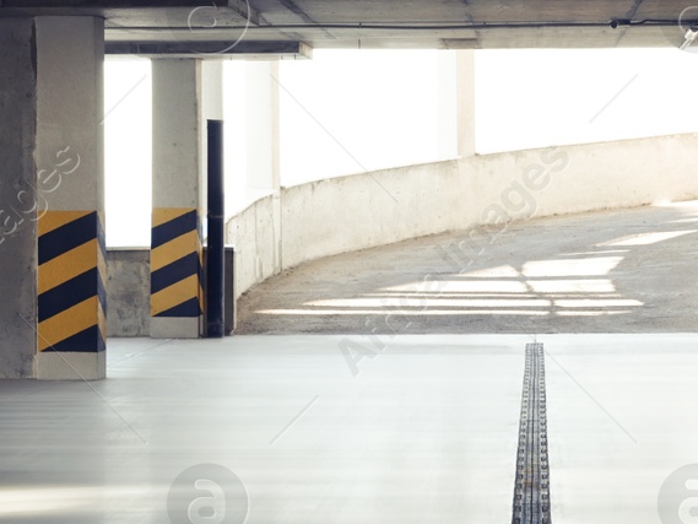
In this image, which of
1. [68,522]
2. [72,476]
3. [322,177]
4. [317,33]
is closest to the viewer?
[68,522]

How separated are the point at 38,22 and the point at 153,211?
12.4 ft

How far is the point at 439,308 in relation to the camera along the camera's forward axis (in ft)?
53.7

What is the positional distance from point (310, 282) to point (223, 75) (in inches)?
170

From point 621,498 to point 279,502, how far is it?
1.19 m

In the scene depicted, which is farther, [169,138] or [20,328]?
[169,138]

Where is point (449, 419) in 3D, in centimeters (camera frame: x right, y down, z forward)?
(50, 79, 799)

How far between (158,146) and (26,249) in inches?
151

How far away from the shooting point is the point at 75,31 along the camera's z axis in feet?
34.9

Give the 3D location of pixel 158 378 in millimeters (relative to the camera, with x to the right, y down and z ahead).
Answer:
(-1233, 758, 10527)

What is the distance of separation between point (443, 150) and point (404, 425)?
18263 mm

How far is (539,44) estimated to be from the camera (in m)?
14.1

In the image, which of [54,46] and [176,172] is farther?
[176,172]

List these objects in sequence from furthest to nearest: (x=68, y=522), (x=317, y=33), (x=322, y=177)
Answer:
(x=322, y=177), (x=317, y=33), (x=68, y=522)

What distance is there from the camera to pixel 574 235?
949 inches

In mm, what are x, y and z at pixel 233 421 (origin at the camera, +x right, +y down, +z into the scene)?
(-571, 793, 8021)

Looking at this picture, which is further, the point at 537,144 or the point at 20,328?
the point at 537,144

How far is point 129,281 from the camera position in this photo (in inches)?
579

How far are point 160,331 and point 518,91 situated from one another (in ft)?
50.3

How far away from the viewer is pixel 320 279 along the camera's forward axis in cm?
1939

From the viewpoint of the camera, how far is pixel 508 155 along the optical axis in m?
27.0

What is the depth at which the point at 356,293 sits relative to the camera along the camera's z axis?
17.8 m

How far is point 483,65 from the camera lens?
90.1 ft
